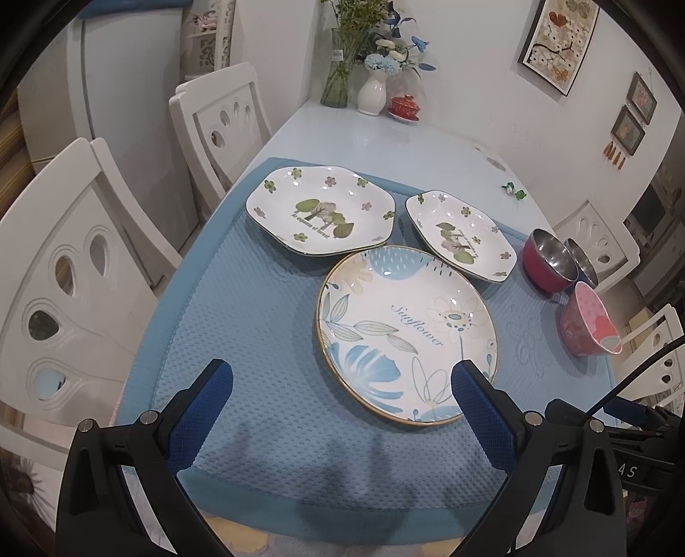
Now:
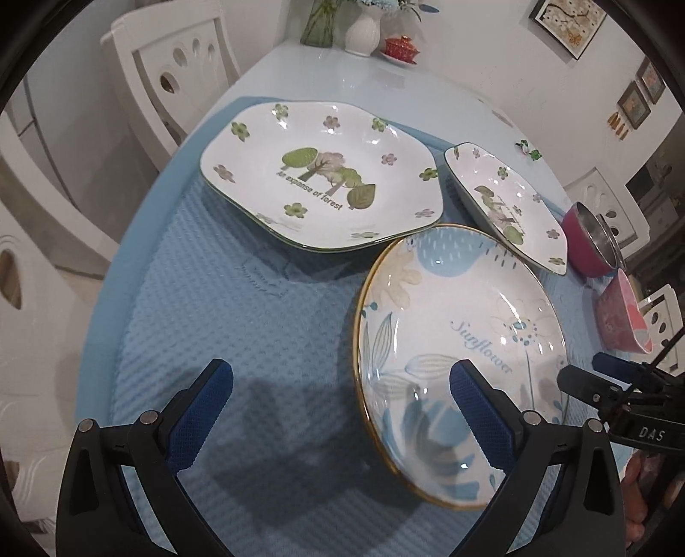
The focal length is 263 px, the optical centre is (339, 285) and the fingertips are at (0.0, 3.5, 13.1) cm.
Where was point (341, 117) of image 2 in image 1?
[337, 177]
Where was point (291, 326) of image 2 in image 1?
[290, 299]
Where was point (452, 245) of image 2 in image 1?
[398, 259]
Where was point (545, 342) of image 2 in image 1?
[477, 330]
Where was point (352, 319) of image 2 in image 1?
[319, 290]
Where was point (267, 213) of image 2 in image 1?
[283, 237]
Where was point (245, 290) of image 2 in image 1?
[267, 278]
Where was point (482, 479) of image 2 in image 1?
[406, 408]
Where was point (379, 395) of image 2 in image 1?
[332, 334]
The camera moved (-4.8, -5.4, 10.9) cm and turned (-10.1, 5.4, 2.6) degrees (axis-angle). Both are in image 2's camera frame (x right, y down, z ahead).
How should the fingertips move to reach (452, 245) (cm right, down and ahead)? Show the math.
In image 1: (398, 259)
Lens distortion: too large to triangulate
Depth ≈ 18.5 cm
Right of the camera ≈ 8.6 cm
Down from the camera ≈ -3.0 cm
Offset = (right, down, depth) − fingertips = (8.6, -3.0, 18.5) − (0.0, 3.5, 13.1) = (8.6, -6.5, 5.4) cm
Would closing now pinch that exact spot? no
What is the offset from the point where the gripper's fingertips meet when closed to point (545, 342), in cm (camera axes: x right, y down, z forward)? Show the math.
In image 1: (477, 330)
Lens distortion: too large to triangulate
Depth ≈ 17.3 cm
Right of the camera ≈ 17.9 cm
Down from the camera ≈ 5.0 cm
Offset = (right, down, depth) − fingertips = (17.9, 5.0, 17.3) − (0.0, 3.5, 13.1) = (17.9, 1.5, 4.2) cm
Would closing now pinch that exact spot? no
